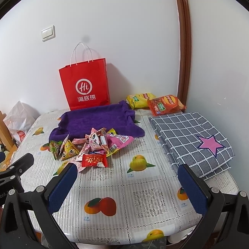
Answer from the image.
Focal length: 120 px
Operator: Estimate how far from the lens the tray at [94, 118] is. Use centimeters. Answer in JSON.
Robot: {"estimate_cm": 57.0}
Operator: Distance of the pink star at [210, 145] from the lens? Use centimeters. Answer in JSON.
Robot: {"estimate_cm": 33.8}
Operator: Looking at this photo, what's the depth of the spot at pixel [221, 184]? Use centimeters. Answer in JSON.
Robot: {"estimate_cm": 23.6}
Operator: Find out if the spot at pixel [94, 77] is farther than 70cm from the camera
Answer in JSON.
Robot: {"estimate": false}
